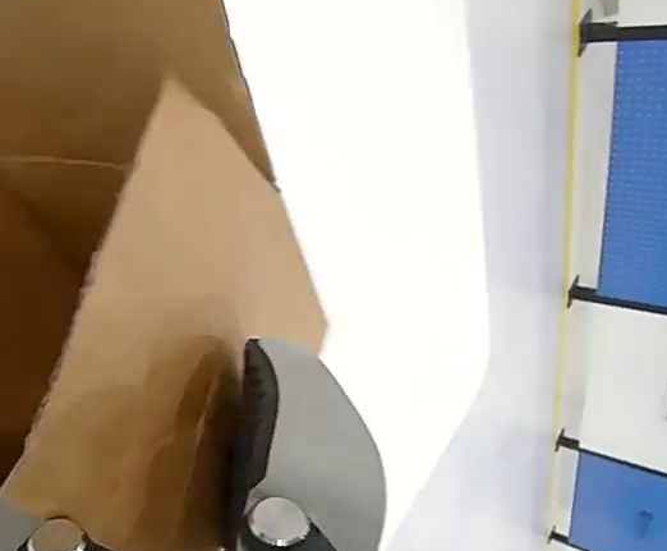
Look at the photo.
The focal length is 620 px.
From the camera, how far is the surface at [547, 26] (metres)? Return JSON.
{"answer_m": 2.48}
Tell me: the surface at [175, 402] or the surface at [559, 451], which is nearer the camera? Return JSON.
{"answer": "surface at [175, 402]"}
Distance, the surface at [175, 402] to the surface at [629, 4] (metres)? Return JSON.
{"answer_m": 2.94}
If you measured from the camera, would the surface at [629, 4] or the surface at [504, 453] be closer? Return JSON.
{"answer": "surface at [629, 4]"}
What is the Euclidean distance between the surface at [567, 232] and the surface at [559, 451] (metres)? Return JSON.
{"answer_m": 1.82}
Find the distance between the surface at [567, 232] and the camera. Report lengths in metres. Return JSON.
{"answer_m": 3.27}
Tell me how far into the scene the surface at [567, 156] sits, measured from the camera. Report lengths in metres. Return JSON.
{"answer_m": 3.00}
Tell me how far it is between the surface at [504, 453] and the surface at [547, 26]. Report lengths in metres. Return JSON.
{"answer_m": 1.96}
